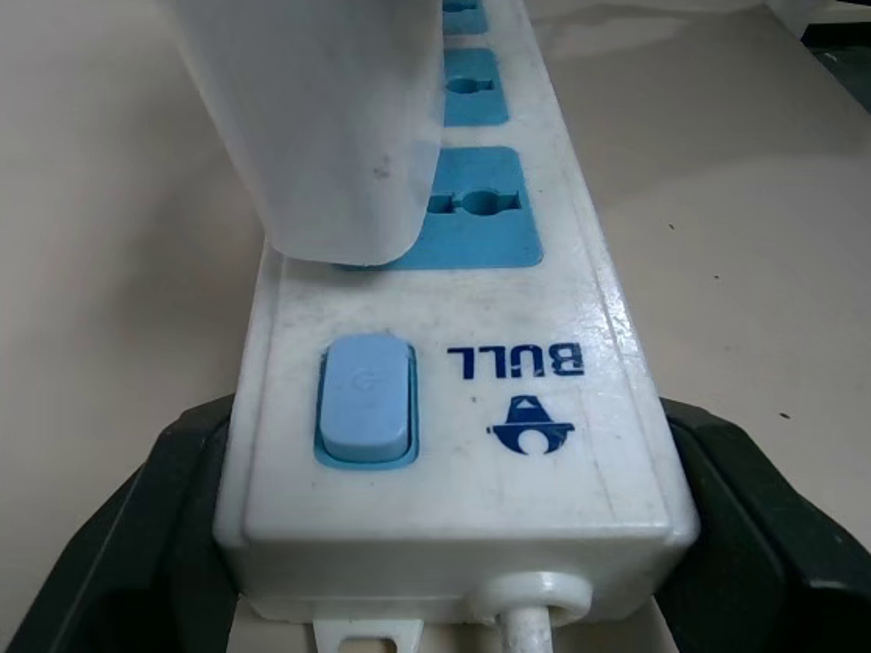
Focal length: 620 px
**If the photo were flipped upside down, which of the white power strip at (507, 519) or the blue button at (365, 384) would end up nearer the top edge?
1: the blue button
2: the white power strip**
2: the white power strip

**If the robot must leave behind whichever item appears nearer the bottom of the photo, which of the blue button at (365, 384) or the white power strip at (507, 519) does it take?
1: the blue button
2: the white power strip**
1: the blue button

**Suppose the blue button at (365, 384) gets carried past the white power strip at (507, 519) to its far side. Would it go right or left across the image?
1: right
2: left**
1: right

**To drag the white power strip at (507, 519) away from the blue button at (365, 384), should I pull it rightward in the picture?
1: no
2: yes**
2: yes

